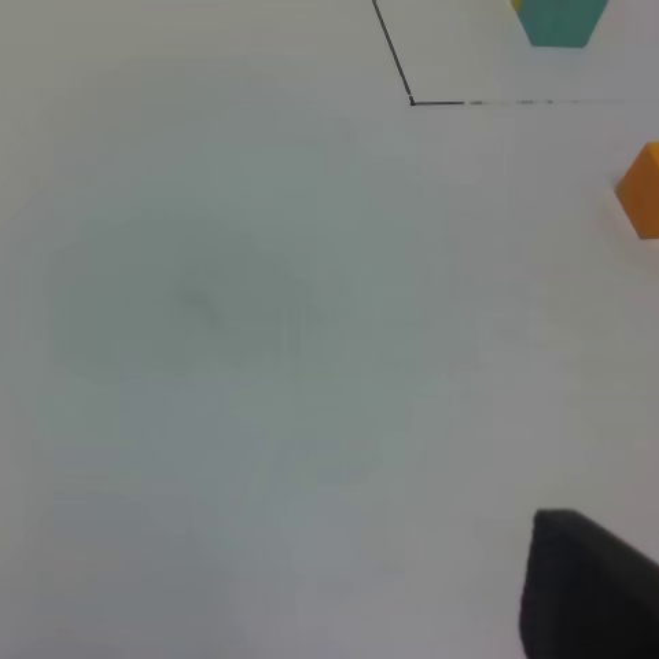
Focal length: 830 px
Q: Left or right: where is the orange block relative to the jaws?
A: Right.
Q: What forward advance puts the fingertips level with the orange block?
A: 37.3cm.
